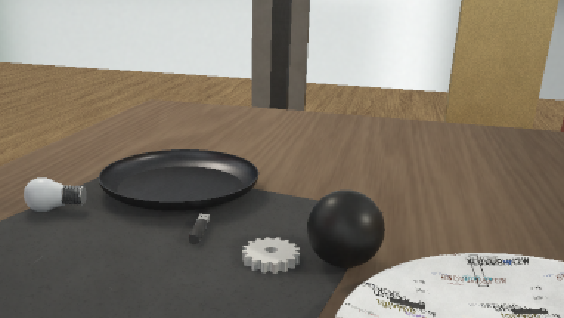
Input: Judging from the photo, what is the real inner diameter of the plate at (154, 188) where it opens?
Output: 15.1 cm.
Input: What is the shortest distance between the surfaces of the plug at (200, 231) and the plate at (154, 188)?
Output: 0.9 cm.
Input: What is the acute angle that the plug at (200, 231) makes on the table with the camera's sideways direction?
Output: 85 degrees.
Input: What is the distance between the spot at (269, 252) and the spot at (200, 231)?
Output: 6.0 cm.
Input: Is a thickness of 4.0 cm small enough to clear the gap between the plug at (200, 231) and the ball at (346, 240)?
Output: Yes.
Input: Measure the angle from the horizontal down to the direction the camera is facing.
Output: 18 degrees.
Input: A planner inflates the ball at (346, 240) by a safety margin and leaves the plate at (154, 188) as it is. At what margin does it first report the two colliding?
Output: 9.9 cm.
